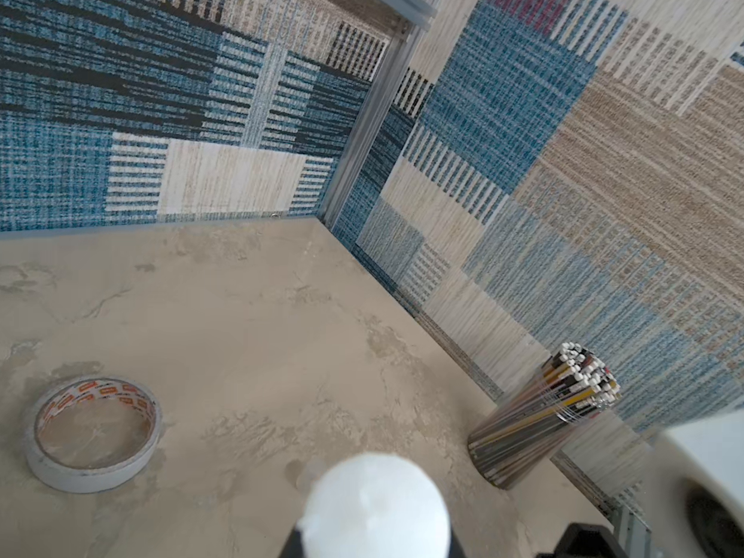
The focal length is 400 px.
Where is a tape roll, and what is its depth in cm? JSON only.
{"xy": [87, 388], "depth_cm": 34.9}
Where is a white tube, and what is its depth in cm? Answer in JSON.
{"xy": [374, 527], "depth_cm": 6.1}
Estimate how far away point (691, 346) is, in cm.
54.3
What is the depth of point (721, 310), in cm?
51.6
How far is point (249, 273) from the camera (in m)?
0.588
